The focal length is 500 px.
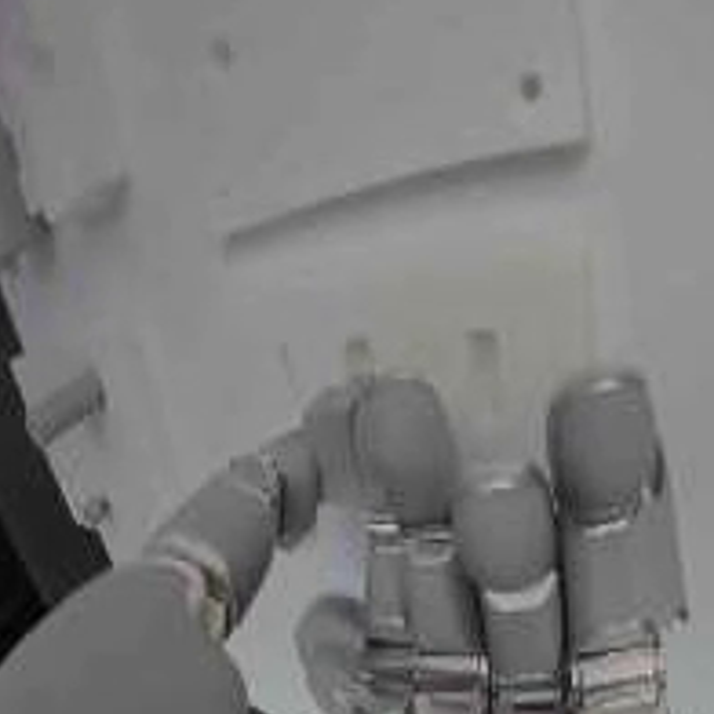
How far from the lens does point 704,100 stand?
88 mm

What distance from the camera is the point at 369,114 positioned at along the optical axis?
0.395 feet

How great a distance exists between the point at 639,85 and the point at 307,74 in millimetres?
76

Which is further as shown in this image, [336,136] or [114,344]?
[114,344]

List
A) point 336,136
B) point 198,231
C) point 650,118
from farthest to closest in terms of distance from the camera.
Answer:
point 198,231, point 336,136, point 650,118

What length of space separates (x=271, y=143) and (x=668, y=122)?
0.317 ft

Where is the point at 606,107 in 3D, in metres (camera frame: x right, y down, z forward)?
(0.052, -0.046, 0.099)

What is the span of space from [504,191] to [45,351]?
229 millimetres

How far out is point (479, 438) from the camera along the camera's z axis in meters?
0.129

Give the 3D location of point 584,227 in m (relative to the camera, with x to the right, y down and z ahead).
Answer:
(0.050, -0.026, 0.108)

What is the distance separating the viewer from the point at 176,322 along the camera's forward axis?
18.6 cm

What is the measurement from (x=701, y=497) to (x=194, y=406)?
174 mm

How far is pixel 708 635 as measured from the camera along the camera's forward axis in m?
0.110

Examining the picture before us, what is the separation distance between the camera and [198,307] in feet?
0.581

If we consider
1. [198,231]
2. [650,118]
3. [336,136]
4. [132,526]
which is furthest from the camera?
[132,526]

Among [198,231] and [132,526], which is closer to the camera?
[198,231]

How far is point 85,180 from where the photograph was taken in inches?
6.42

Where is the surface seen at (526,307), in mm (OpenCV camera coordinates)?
(39, -11, 115)

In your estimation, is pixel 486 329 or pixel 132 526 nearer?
pixel 486 329

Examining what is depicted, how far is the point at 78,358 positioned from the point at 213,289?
9.3cm

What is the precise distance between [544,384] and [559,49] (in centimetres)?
6.0

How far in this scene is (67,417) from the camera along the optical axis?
0.190 metres

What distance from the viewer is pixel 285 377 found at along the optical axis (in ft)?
0.530
